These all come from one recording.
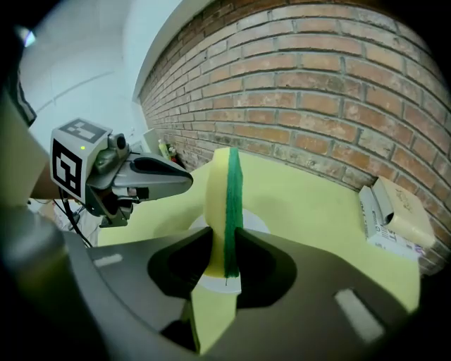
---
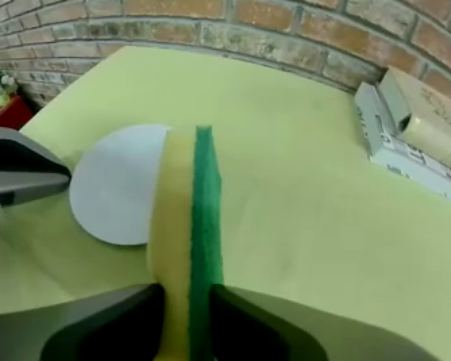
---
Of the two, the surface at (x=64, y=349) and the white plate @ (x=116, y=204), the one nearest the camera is the surface at (x=64, y=349).
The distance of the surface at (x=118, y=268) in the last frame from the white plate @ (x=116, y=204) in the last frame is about 6.5 centimeters.
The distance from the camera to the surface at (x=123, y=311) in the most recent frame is 6.0 centimeters.
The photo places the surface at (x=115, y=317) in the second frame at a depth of 5.5 centimeters.
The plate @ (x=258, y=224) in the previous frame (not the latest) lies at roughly 18.4 centimeters from the camera.
